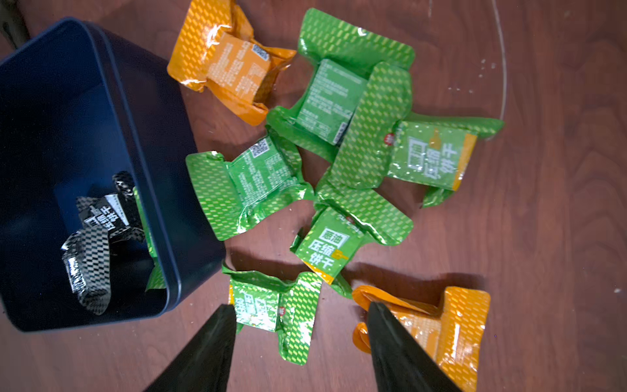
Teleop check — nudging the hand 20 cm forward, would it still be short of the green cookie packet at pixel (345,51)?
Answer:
no
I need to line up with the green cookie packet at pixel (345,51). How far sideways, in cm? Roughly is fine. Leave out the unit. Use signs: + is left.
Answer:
-2
